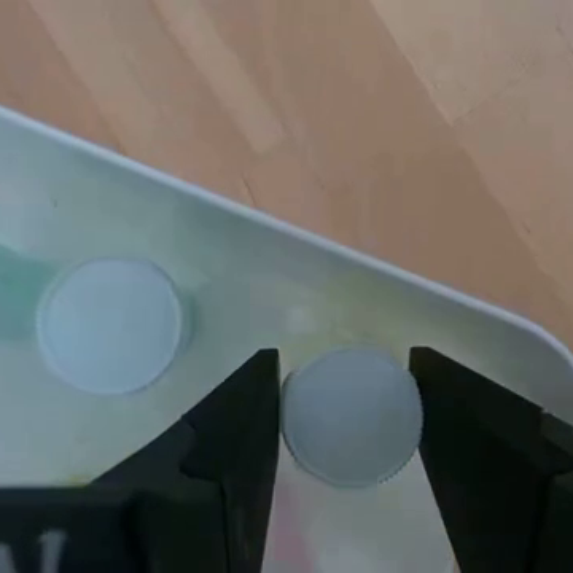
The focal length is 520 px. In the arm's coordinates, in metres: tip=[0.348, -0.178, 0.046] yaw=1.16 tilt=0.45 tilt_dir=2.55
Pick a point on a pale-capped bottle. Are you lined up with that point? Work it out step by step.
Pale-capped bottle: pixel (347, 417)
Going straight down, the gripper lands at: (348, 374)
Offset right in the picture ≈ -0.003 m
Offset up in the picture ≈ -0.006 m
Picture right, in the arm's axes = (cos(yaw), sin(yaw)) = (cos(1.16), sin(1.16)) = (0.399, 0.917)
Picture up, in the arm's axes = (-sin(yaw), cos(yaw)) = (-0.917, 0.399)
Move = offset right × picture right + offset up × picture up = -0.003 × (0.399, 0.917) + (-0.006) × (-0.917, 0.399) = (0.004, -0.005) m
Target = tip + move = (0.348, -0.178) + (0.004, -0.005) = (0.352, -0.183) m
Length of the move = √(0.004² + (-0.005)²) = 0.006 m
Lined up (within 0.02 m)? 0.006 < 0.02, so yes
